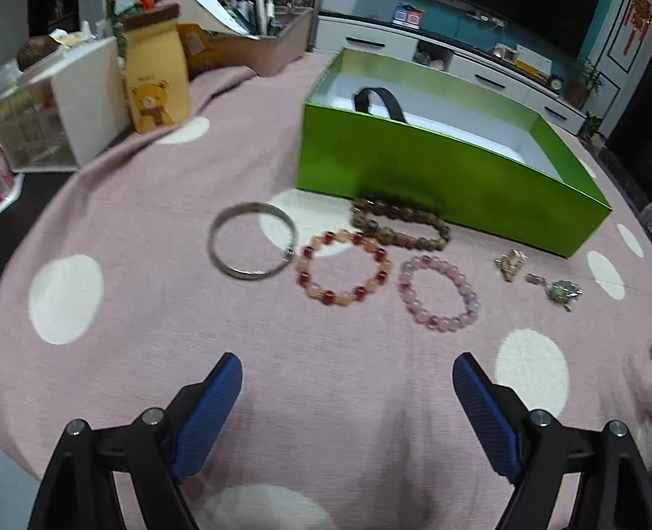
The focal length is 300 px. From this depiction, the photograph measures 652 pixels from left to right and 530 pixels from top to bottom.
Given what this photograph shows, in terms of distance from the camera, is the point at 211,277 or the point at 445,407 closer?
the point at 445,407

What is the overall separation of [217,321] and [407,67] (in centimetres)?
34.3

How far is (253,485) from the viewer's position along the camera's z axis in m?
0.111

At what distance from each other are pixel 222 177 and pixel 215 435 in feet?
0.665

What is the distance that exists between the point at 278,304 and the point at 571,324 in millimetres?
233

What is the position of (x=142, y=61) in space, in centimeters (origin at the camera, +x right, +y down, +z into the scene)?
(-18.4, -19.8, 20.5)

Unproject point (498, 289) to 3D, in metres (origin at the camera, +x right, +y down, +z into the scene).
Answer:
(0.127, 0.018, 0.198)

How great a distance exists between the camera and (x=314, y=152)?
20.4 cm

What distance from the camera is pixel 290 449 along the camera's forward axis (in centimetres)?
12.5

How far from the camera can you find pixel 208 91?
309 millimetres

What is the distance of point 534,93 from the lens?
4.794ft

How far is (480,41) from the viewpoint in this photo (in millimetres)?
1497

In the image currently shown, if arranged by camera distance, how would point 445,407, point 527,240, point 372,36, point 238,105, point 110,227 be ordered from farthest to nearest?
1. point 372,36
2. point 238,105
3. point 527,240
4. point 110,227
5. point 445,407

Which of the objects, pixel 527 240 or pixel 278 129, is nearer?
pixel 527 240

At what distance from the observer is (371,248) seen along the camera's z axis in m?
0.202

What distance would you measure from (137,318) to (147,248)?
0.053m

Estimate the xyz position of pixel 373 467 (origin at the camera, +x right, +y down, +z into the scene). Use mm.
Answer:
(21, 99, 123)

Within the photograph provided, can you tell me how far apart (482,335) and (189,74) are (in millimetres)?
479

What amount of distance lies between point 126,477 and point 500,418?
168 mm

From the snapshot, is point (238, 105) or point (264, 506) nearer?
point (264, 506)

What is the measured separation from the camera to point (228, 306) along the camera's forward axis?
16.7cm

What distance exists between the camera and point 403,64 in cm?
29.9

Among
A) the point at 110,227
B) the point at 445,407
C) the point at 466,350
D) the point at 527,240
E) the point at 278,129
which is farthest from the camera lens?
the point at 278,129
